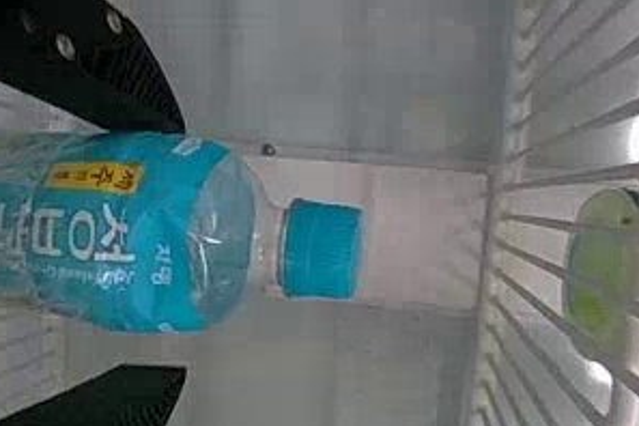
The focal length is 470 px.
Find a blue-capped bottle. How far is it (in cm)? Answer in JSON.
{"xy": [125, 233], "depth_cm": 13.5}
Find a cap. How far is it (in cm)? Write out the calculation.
Pixel: (321, 257)
Edge pixels: (320, 295), (325, 205)
Apparent size = sqrt((325 - 320)**2 + (295 - 205)**2) = 90 px
Actual size ~ 2.8 cm
Distance = focal length * actual size / apparent size = 470 * 2.8 / 90 = 14.6 cm
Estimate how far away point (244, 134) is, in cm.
31.2
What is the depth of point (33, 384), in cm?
30.9
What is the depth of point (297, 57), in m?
0.303
